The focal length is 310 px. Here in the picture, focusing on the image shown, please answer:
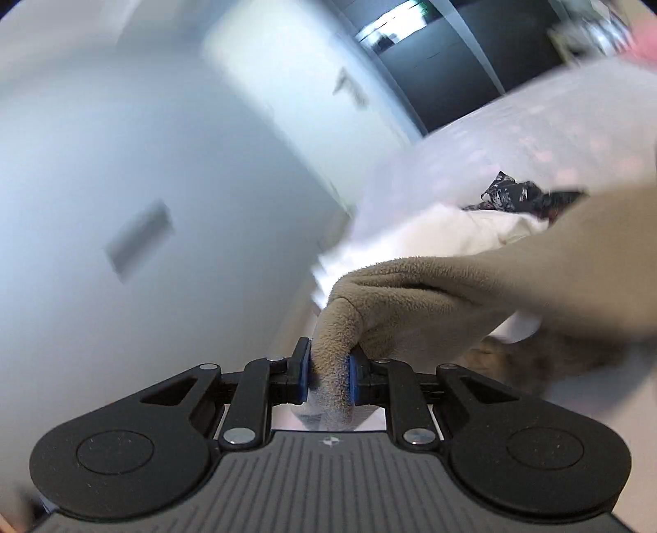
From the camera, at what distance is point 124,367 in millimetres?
988

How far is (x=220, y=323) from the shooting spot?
1.431 metres

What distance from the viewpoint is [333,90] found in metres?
2.074

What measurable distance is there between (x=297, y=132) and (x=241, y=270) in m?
1.399

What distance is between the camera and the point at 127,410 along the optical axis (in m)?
0.061

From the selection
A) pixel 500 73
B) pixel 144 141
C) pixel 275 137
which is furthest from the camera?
pixel 275 137

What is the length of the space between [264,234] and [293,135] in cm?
106.7

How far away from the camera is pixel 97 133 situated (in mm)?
1136

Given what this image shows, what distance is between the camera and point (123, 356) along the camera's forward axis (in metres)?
1.004

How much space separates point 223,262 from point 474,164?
129.0 cm

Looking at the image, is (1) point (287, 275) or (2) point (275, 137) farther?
(2) point (275, 137)

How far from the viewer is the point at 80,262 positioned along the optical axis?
0.963m

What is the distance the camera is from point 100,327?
96.4 centimetres

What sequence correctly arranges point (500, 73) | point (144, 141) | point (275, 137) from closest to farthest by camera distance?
1. point (144, 141)
2. point (500, 73)
3. point (275, 137)

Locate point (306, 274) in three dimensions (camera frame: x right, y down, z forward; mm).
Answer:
(-160, 0, 2042)

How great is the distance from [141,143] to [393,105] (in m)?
1.787

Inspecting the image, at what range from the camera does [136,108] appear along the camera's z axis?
4.477 ft

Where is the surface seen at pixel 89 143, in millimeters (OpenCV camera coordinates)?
(-1235, -672, 1088)

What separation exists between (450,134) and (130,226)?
1539 millimetres

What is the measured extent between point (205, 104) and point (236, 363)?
1.782 meters

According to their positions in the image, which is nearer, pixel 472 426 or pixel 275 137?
pixel 472 426

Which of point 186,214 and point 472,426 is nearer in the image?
point 472,426

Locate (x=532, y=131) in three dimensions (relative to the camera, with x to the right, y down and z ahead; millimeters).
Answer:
(654, -463, 752)
